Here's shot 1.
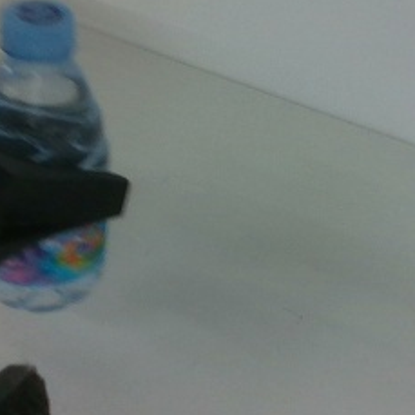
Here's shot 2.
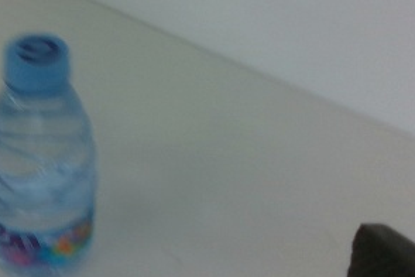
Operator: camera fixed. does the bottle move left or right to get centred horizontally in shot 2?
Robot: right
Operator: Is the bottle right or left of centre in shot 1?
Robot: left
